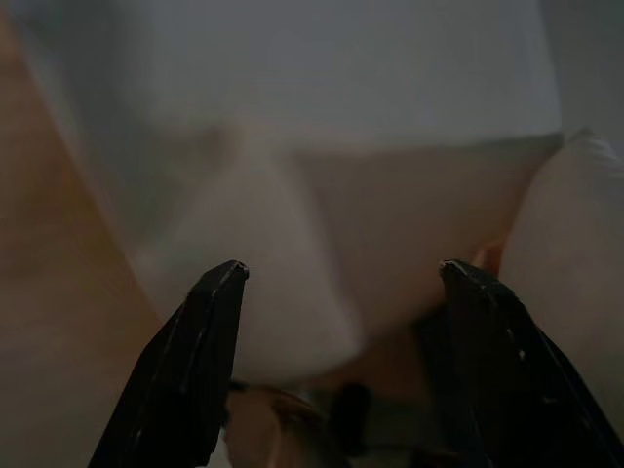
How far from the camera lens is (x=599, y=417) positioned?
6.5 centimetres

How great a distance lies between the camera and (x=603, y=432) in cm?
6.4

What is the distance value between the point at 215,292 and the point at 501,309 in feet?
0.19

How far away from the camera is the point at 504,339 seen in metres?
0.08

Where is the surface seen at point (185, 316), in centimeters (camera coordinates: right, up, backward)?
(-2.6, -1.7, -8.1)

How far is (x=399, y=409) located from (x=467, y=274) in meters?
0.72

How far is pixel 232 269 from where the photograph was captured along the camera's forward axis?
0.09 meters

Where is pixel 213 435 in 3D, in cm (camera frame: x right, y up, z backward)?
(-2.0, -4.0, -7.7)

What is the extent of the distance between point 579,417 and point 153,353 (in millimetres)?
74

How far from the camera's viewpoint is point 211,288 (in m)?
0.08

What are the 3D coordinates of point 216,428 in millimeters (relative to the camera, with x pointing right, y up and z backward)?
(-20, -39, -80)

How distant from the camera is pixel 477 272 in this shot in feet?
0.33

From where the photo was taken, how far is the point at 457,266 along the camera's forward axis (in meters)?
0.11

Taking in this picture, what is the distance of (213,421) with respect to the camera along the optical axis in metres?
0.08

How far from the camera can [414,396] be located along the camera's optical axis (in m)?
0.74
